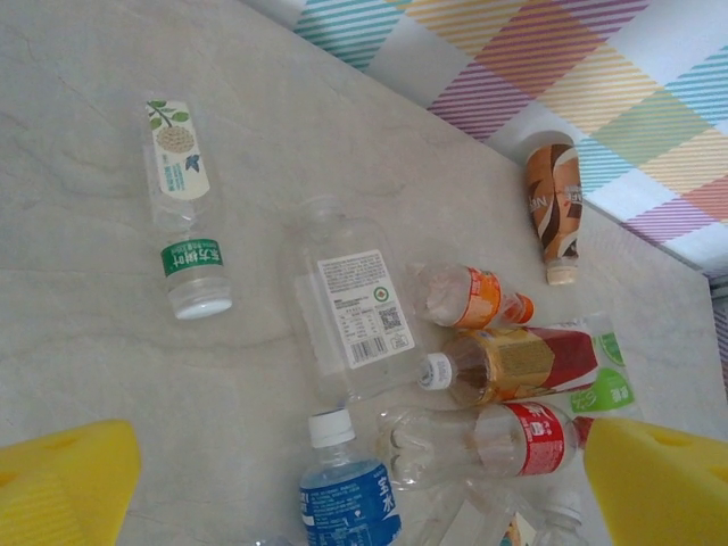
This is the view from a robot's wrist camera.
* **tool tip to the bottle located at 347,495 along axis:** 125 millimeters
